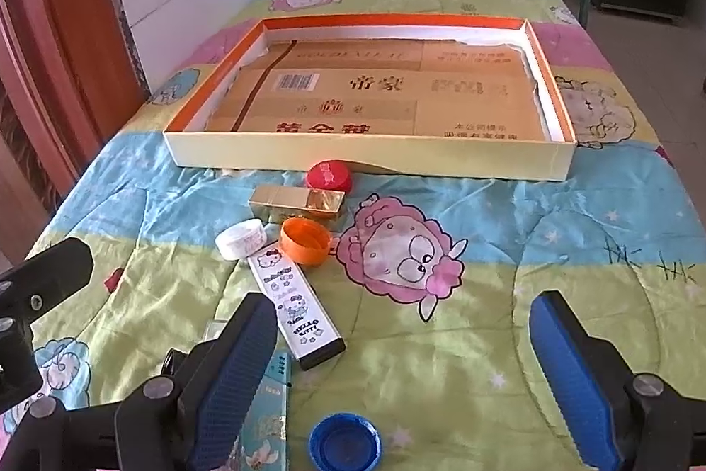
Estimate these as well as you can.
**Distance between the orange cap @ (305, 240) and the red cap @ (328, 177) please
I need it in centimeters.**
~6.0 cm

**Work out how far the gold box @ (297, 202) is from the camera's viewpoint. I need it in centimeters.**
~26.1 cm

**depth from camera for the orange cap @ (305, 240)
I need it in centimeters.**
~23.5 cm

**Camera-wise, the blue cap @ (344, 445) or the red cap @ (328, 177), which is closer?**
the blue cap

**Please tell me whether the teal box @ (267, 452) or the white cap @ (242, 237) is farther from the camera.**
the white cap

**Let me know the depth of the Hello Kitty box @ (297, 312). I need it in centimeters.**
~20.9 cm

